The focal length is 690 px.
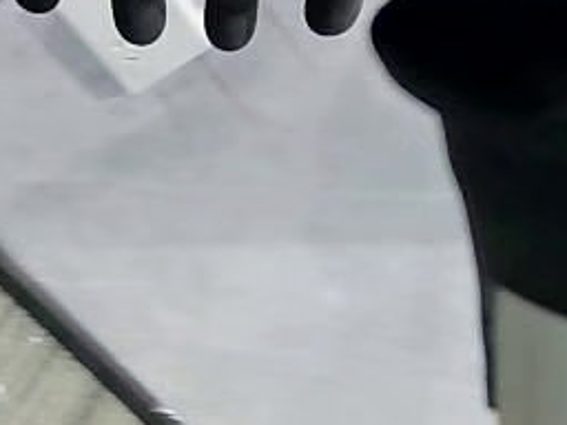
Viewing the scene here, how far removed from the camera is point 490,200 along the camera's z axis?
72mm

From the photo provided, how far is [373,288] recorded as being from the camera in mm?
544

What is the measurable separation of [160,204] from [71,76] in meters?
0.13

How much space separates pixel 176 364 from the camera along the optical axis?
0.70 m

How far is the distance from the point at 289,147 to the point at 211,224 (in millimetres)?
112

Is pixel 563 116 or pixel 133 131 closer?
pixel 563 116

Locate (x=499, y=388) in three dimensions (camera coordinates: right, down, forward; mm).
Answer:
(26, 21, 92)

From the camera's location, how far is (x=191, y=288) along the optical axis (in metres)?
0.62

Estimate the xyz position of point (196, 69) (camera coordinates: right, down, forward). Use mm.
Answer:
(-59, -97, 459)

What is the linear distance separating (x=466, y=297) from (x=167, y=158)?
0.779 feet

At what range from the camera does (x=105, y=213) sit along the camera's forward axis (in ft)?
1.93

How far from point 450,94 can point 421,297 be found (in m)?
0.48

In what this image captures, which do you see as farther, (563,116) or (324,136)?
(324,136)

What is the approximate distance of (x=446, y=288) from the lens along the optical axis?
0.52 metres

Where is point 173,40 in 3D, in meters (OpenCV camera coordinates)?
(-0.073, -0.114, 0.447)

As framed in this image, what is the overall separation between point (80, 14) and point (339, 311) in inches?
11.97

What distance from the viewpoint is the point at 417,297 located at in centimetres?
53.4

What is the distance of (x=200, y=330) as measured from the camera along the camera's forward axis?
654mm

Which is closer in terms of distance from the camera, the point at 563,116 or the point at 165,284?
the point at 563,116

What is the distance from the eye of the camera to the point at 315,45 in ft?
1.38

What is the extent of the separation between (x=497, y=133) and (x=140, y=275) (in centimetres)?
58.8
